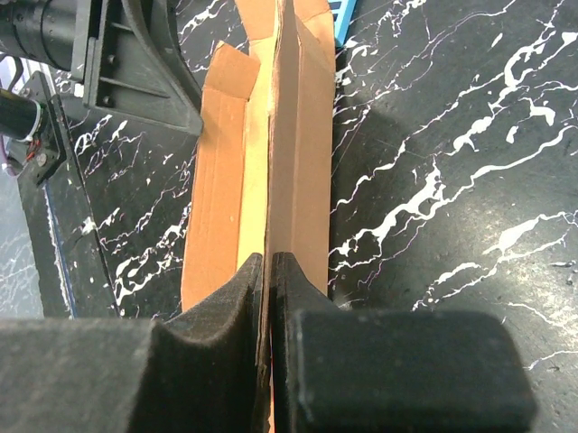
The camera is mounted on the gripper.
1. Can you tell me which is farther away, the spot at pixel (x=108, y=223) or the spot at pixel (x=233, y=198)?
The spot at pixel (x=108, y=223).
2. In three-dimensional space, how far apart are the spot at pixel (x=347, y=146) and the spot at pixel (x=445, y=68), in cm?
8.8 centimetres.
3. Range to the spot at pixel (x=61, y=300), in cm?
42.7 centimetres.
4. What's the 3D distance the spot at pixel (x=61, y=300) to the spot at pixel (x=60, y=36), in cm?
30.4 centimetres.
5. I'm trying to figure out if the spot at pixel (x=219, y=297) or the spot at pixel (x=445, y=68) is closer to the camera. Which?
The spot at pixel (x=219, y=297).
